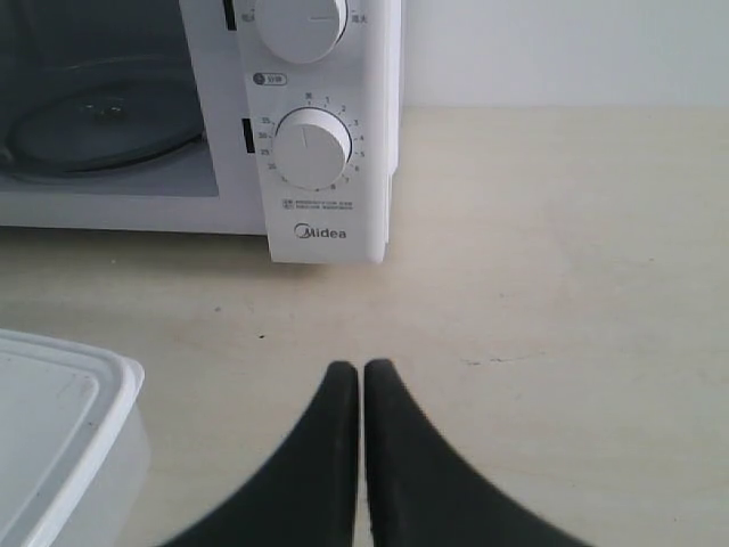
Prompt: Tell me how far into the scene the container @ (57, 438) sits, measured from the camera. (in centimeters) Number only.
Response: 23.7

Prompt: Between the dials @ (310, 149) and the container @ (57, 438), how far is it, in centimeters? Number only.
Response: 18.6

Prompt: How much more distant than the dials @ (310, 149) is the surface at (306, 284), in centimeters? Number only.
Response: 8.3

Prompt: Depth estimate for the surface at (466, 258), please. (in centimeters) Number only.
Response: 42.1

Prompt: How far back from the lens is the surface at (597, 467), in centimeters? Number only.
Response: 28.1

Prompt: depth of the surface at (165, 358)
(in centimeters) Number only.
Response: 34.8

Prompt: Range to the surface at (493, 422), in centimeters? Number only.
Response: 30.3

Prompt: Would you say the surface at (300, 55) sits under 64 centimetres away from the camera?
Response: Yes.

